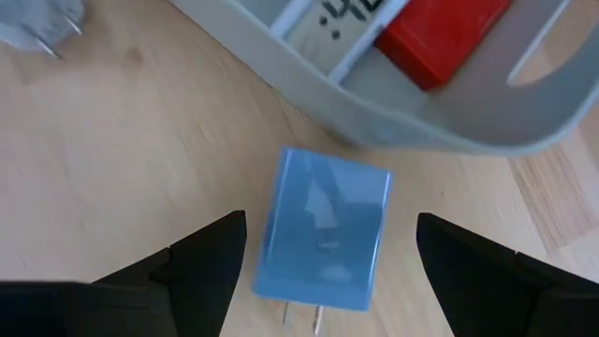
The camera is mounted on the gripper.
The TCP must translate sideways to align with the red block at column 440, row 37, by 2.0in right.
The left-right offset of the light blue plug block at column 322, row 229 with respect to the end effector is 0.1in left.
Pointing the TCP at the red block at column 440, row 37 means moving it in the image up.
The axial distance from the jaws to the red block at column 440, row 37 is 1.9in.
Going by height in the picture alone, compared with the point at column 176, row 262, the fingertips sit higher.
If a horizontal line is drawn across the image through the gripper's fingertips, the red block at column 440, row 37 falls above it.
